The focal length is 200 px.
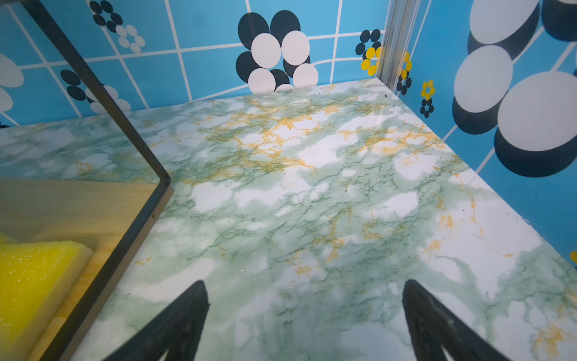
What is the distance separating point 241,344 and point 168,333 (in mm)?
92

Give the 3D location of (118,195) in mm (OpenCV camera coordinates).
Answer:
(-204, 20, 219)

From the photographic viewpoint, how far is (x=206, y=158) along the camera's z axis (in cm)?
26.9

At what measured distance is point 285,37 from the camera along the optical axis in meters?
0.375

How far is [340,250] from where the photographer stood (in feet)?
0.601

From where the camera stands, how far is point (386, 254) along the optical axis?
180 mm

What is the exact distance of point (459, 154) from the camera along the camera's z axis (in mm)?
319

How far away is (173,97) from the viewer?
1.314 feet

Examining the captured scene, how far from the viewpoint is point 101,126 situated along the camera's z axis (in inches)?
12.98

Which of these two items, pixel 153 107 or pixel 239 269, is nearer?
pixel 239 269

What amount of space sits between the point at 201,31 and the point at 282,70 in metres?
0.150

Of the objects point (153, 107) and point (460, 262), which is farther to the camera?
point (153, 107)

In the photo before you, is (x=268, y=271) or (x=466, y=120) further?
(x=466, y=120)

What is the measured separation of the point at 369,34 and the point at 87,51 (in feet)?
1.629

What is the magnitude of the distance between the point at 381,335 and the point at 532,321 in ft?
0.362

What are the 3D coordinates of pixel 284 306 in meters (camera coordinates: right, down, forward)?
(-0.016, 0.095, 0.156)

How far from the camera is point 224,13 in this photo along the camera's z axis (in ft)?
1.103
